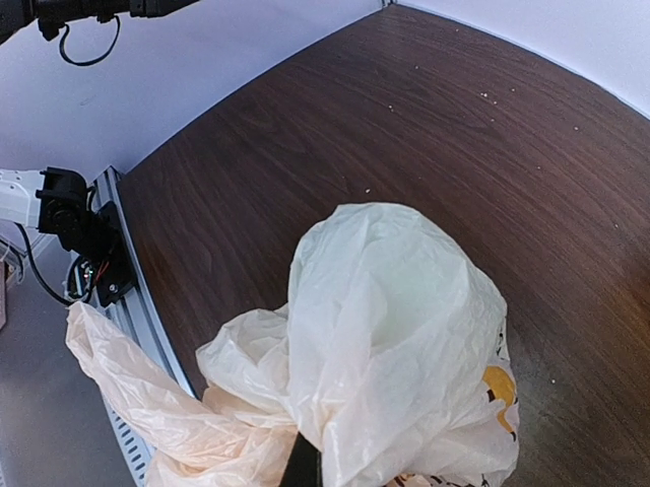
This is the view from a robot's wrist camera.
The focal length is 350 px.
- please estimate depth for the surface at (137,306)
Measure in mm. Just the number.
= 392
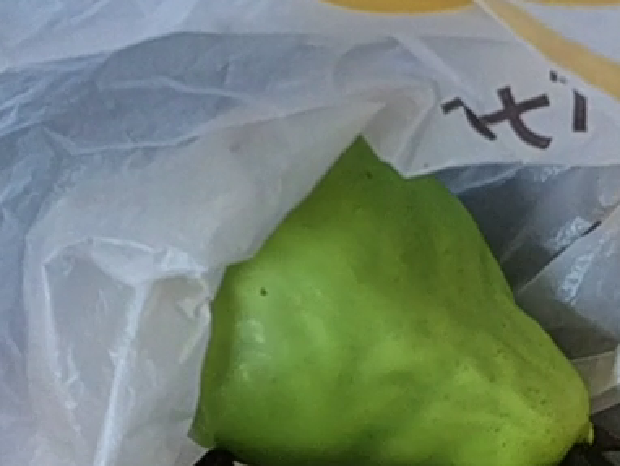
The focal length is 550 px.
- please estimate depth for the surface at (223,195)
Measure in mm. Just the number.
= 76
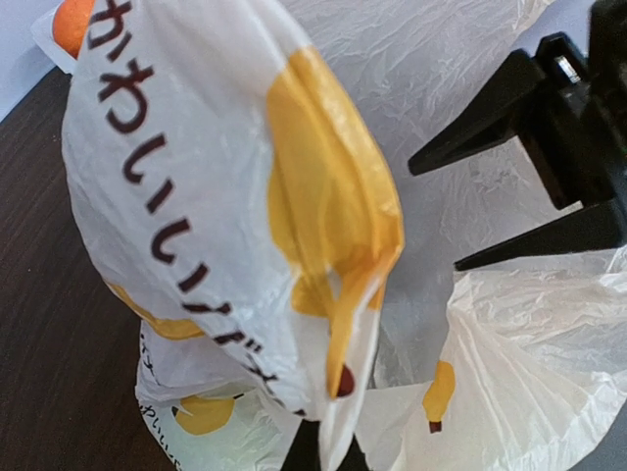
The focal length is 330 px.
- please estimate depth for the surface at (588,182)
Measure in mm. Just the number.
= 107
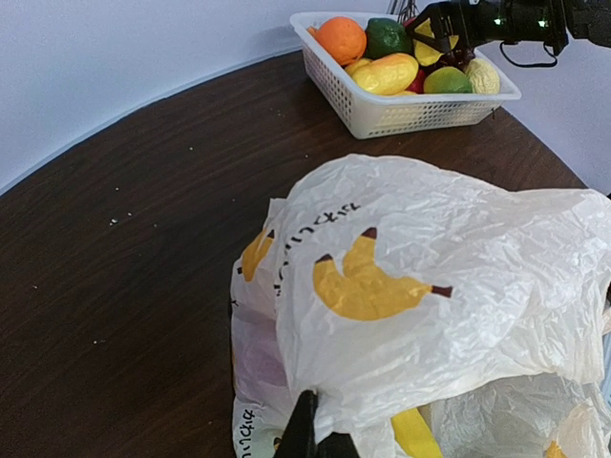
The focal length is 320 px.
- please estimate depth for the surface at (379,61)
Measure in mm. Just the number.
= 369
